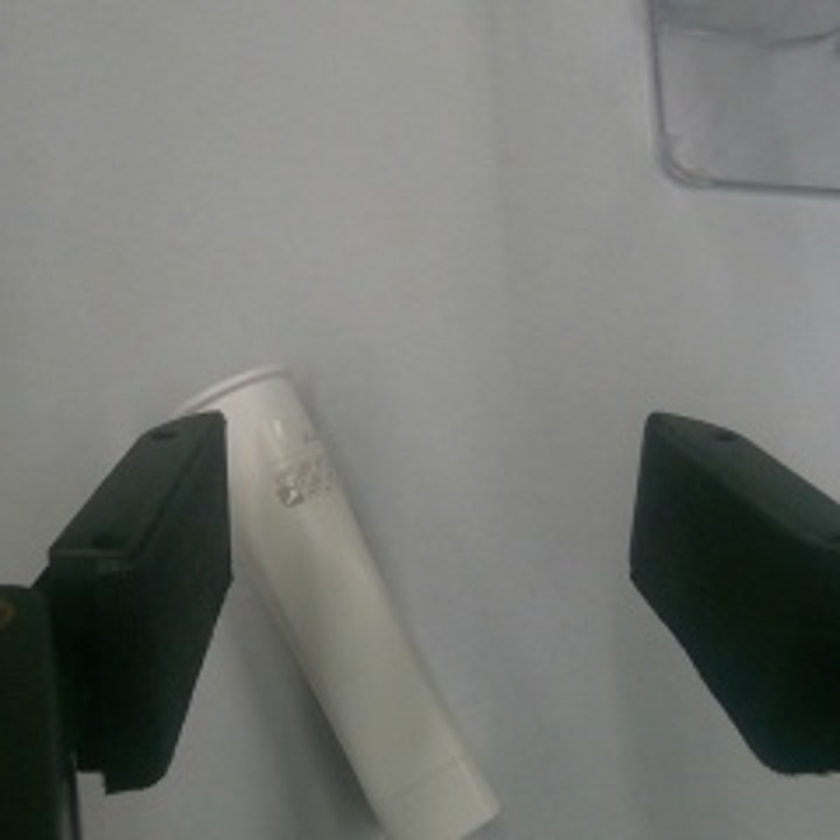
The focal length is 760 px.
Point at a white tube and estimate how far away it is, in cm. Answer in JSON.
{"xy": [306, 561], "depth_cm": 12.9}
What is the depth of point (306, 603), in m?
0.128
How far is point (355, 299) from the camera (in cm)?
16.6
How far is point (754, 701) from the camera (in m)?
0.074
